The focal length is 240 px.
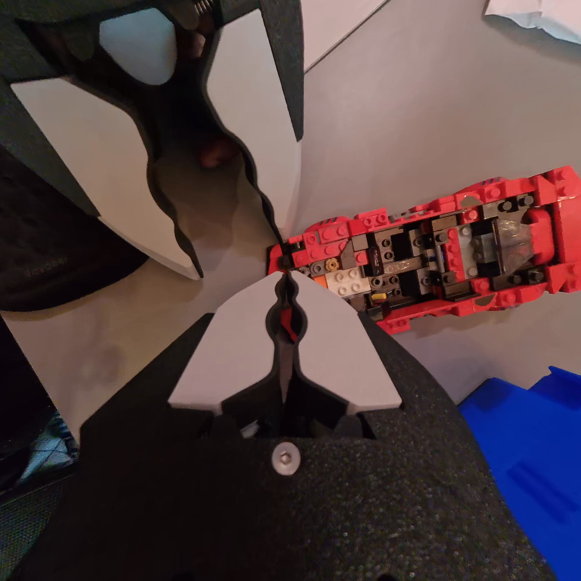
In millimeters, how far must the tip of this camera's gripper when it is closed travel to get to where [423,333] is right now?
99

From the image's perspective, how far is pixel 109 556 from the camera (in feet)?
0.126

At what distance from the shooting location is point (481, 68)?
145 millimetres

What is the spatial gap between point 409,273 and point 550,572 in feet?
0.420

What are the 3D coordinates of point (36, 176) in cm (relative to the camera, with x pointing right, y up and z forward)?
(-13.0, 5.8, 12.5)

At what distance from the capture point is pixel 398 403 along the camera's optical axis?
64 millimetres

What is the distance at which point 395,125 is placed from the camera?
5.79 inches

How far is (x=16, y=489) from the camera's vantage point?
210 mm

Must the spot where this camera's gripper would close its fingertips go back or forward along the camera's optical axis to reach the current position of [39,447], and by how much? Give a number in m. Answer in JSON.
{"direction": "forward", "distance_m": 0.215}

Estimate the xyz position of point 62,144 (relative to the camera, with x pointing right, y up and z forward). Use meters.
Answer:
(-0.073, 0.047, 0.078)

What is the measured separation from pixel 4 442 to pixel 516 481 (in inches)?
16.10

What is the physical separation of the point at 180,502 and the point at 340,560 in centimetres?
2.9

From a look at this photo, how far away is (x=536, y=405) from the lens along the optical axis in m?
0.130

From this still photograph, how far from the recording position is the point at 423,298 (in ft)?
0.496

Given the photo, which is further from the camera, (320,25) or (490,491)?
(320,25)

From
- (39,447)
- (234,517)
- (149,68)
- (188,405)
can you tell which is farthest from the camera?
(39,447)

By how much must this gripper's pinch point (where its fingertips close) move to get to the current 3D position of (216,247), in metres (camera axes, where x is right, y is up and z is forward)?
(-0.044, 0.017, 0.007)

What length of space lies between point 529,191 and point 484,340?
0.308 ft

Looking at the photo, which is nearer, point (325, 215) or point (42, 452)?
point (325, 215)

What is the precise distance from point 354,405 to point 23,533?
332 millimetres

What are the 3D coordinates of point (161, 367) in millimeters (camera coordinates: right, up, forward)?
(-39, -23, 74)

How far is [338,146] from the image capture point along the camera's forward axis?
0.147 meters

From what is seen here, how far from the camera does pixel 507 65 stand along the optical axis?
0.145 m

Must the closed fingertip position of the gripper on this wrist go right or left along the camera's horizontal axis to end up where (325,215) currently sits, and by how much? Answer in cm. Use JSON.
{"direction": "right", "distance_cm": 2.3}

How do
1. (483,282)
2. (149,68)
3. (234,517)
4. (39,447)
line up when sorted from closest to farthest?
(234,517) → (149,68) → (483,282) → (39,447)

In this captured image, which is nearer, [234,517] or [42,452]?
[234,517]

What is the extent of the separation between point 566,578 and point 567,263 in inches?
5.07
